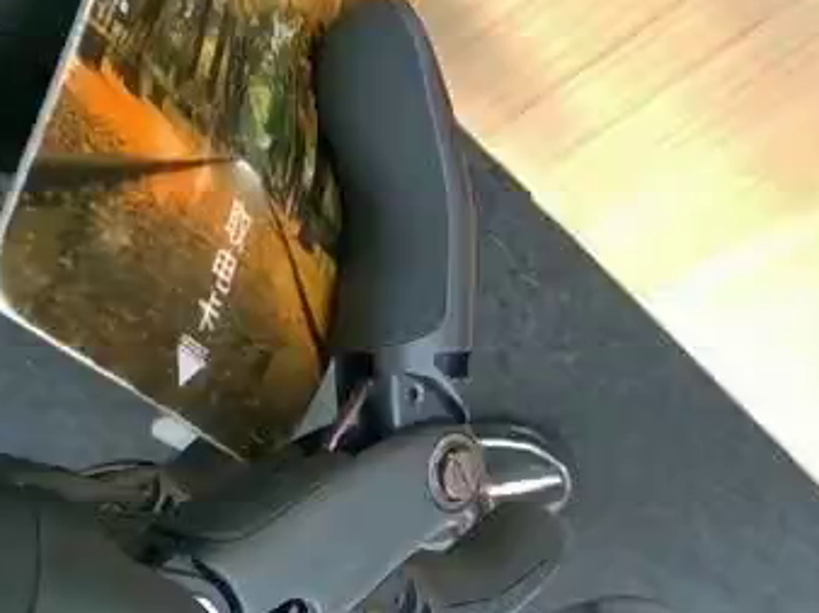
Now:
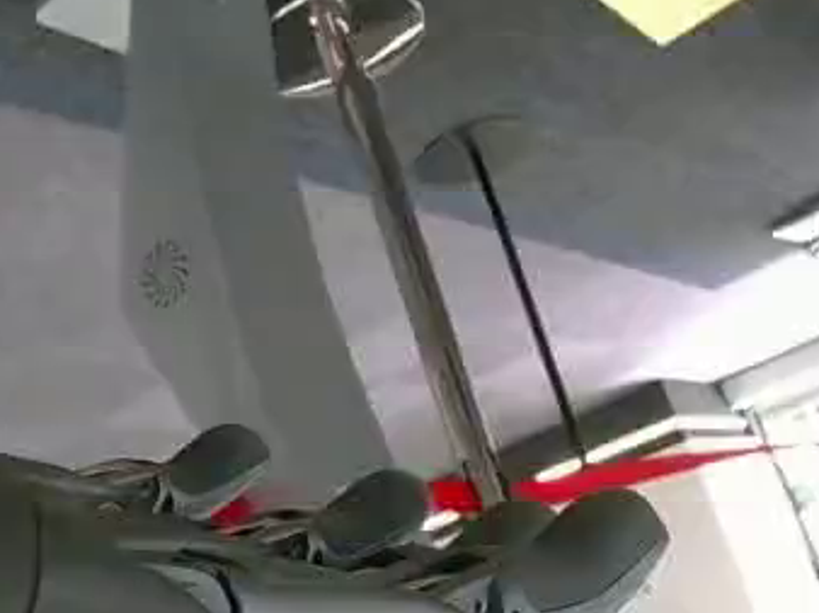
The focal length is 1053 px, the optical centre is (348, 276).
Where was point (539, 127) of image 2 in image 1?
out of view
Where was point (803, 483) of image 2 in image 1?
out of view
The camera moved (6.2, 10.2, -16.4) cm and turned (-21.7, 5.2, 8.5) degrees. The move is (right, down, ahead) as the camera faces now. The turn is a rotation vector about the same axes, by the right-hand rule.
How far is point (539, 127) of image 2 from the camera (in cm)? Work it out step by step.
Same point in image 1: out of view, so can't triangulate
Estimated depth ≈ 239.9 cm
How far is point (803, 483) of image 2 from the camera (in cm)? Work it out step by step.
Same point in image 1: out of view, so can't triangulate
Estimated depth ≈ 545.4 cm
